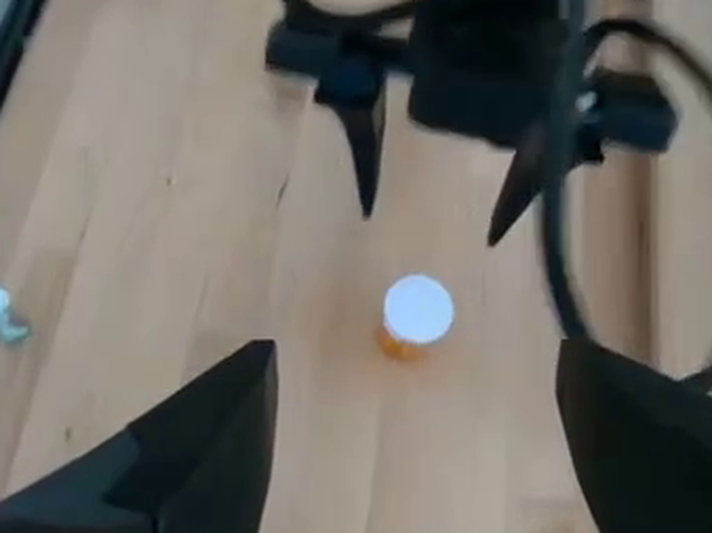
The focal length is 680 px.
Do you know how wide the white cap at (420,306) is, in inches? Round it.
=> 2 in
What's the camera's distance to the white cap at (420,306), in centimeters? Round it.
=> 44 cm
